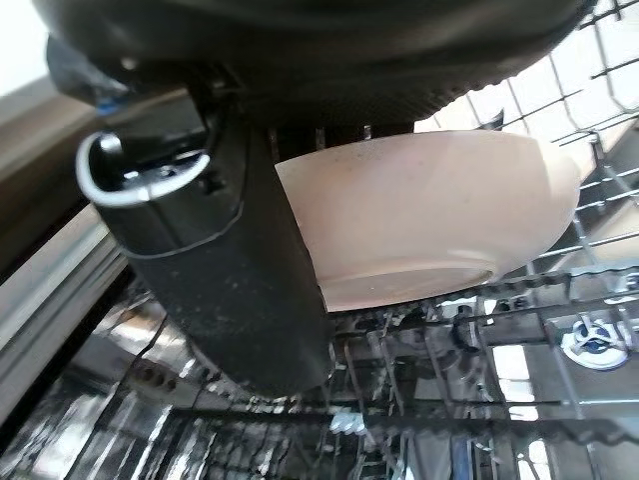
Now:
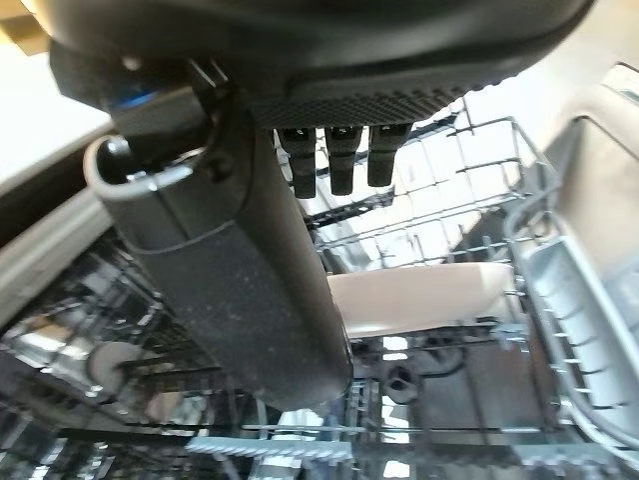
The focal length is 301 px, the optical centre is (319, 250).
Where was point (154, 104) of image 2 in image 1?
on the gripper
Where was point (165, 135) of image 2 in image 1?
on the gripper
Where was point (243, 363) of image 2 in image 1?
on the gripper
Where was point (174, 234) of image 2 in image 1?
on the gripper
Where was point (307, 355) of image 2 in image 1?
on the gripper
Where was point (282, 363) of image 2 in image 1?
on the gripper
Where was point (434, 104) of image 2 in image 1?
on the gripper
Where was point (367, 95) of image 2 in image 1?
on the gripper
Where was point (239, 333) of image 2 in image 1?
on the gripper
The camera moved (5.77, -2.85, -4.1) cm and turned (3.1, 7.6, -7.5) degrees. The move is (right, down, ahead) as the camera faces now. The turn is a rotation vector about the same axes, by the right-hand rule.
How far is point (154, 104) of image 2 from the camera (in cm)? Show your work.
Match in image 1: it moves with the camera, so can't triangulate
Depth ≈ 4.9 cm
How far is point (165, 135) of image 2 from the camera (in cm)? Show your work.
Match in image 1: it moves with the camera, so can't triangulate
Depth ≈ 5.2 cm
